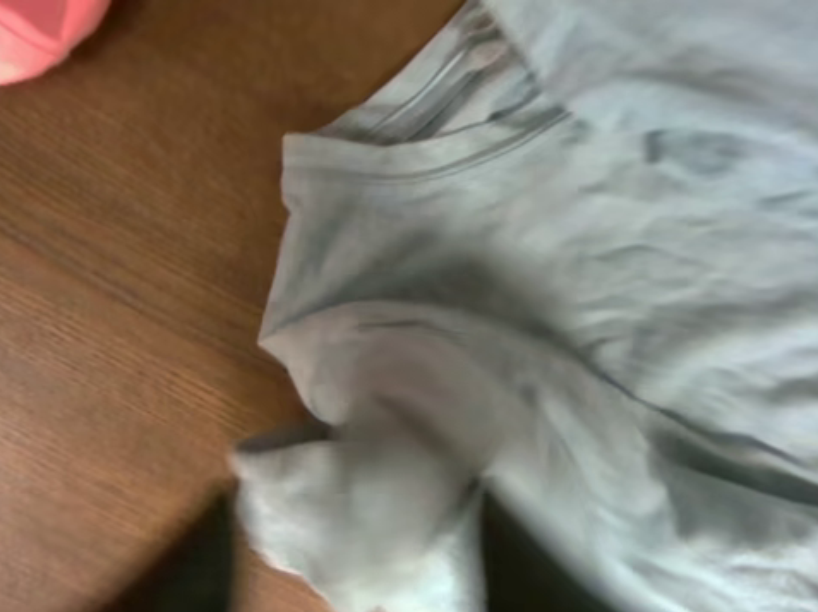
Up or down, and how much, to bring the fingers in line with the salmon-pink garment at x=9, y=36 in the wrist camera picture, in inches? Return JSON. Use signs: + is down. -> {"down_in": -2.9}
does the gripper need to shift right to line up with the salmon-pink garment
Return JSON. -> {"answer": false}
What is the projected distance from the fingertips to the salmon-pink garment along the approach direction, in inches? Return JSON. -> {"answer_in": 5.4}
